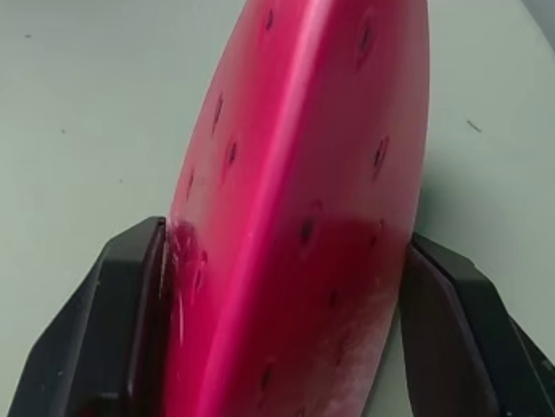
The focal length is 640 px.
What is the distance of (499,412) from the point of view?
0.082 metres

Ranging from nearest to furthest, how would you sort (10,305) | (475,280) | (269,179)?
(269,179) < (475,280) < (10,305)

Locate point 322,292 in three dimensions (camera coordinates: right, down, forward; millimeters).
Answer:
(6, 12, 92)

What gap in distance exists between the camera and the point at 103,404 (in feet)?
0.249

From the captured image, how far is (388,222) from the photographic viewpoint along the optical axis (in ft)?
0.351

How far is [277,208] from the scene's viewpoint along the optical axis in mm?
76

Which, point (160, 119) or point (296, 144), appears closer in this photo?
point (296, 144)

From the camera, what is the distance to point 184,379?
0.082 meters

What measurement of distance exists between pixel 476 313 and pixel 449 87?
6.2cm

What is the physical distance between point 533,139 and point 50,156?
10.8 cm

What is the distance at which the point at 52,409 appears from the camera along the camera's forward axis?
0.076 metres

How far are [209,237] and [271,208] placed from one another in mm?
16

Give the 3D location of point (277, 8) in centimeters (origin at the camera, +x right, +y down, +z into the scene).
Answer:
(0.0, -2.6, 8.4)

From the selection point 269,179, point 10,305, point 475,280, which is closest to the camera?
point 269,179

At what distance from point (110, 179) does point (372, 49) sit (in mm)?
80

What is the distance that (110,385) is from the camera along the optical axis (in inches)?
3.02

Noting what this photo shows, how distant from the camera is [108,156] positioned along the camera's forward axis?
0.145 meters

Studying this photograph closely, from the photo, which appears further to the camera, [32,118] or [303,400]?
[32,118]

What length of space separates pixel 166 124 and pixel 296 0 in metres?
0.072

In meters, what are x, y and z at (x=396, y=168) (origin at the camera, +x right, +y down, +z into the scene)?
(0.019, -0.006, 0.103)

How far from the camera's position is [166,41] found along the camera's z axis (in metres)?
0.147

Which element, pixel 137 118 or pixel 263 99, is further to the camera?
pixel 137 118

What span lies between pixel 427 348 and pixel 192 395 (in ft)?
0.150
